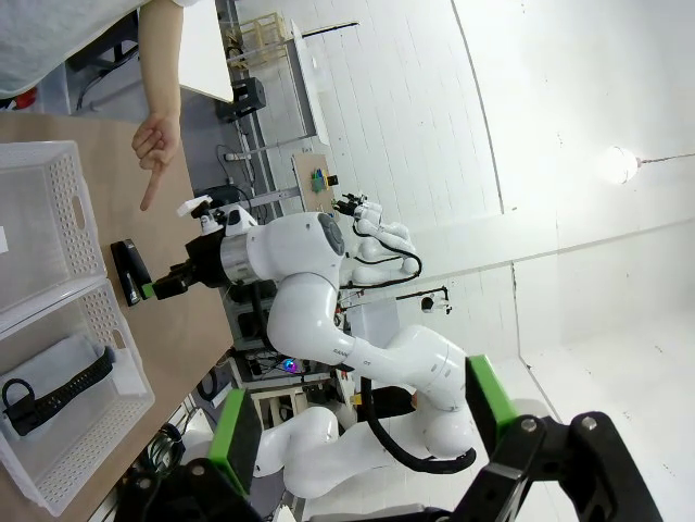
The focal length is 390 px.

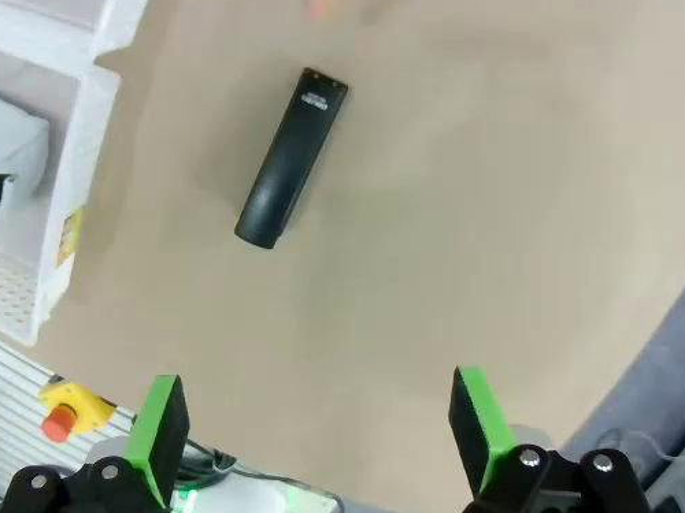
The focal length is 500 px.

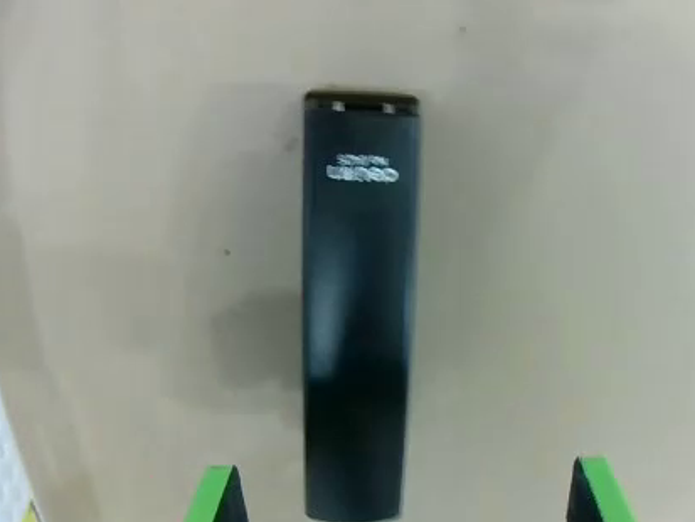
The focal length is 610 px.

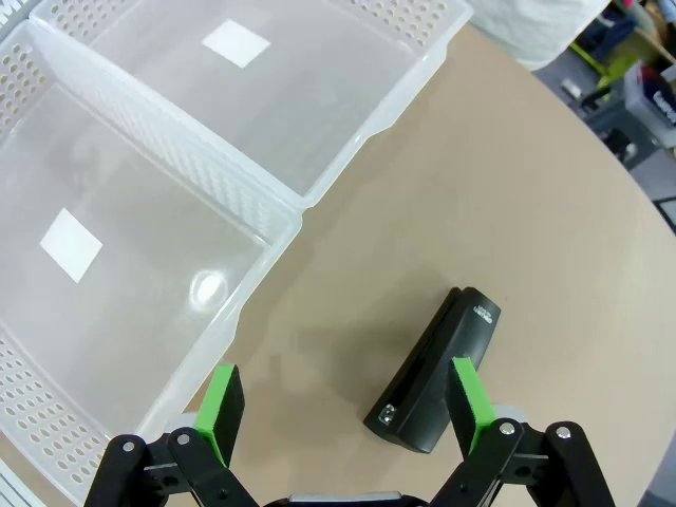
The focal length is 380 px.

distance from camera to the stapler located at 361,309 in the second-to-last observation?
15 cm
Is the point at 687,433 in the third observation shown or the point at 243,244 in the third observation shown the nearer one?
the point at 243,244 in the third observation shown
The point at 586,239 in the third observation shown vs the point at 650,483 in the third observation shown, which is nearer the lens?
the point at 586,239 in the third observation shown
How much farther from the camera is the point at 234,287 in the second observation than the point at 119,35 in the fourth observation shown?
12 cm
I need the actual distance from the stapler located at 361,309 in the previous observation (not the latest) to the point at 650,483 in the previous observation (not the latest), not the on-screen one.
17 cm
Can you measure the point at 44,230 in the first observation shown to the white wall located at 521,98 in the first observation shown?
442 cm
